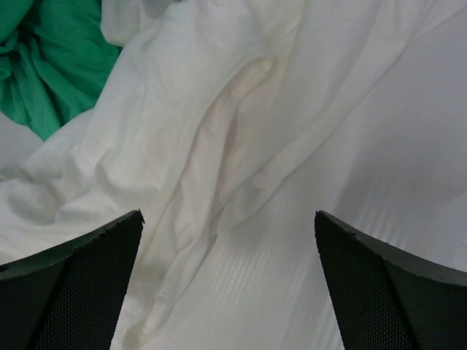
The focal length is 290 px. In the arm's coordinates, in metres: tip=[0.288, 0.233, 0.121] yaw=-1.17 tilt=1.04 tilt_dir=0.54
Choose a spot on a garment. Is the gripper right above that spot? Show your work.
Garment: at (57, 58)
Spot straight below the gripper: (257, 218)
Error right in the picture ≈ -0.196 m
Error up in the picture ≈ 0.159 m
Picture right, in the arm's axes = (cos(yaw), sin(yaw)) = (cos(-1.17), sin(-1.17)) = (0.390, -0.921)
Picture up, in the arm's axes = (-sin(yaw), cos(yaw)) = (0.921, 0.390)
Move = error right × picture right + error up × picture up = -0.196 × (0.390, -0.921) + 0.159 × (0.921, 0.390) = (0.070, 0.243) m
New position = tip + move = (0.288, 0.233) + (0.070, 0.243) = (0.358, 0.476) m
Distance to move = √(0.070² + 0.243²) = 0.253 m
Lined up (within 0.02 m)? 0.253 ≥ 0.02, so no
